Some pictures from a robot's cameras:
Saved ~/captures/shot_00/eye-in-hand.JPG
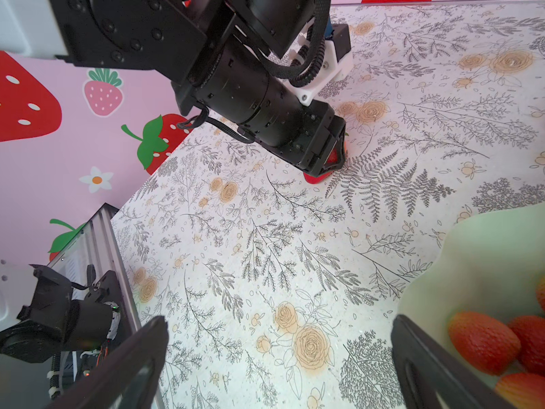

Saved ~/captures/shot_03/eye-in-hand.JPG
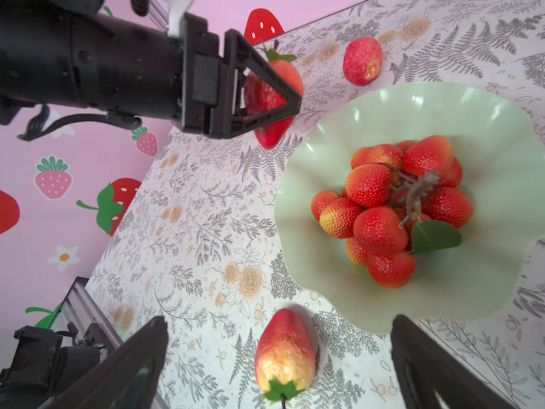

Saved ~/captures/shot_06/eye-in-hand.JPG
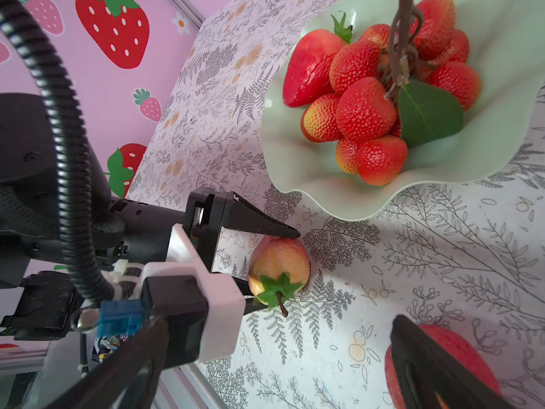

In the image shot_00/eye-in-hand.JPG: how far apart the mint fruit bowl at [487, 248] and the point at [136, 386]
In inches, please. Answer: 9.1 inches
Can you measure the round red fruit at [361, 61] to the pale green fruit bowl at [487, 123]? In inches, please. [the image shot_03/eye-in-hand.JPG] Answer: 7.2 inches
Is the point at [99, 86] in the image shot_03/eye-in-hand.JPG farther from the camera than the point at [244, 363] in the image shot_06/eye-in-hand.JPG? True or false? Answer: false
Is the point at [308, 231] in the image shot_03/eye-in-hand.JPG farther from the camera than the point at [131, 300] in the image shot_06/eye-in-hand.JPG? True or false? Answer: true
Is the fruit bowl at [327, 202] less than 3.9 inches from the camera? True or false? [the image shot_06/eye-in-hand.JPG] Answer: false
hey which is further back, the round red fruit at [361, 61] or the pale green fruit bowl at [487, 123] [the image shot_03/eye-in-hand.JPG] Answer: the round red fruit
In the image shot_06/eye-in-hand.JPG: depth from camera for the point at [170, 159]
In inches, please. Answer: 21.2 inches
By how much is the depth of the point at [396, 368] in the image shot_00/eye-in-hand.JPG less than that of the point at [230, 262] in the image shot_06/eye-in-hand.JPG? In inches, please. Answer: 8.4 inches
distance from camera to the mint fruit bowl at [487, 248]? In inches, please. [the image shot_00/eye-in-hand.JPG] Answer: 6.7 inches
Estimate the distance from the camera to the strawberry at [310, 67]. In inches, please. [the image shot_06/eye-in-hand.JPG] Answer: 8.2 inches
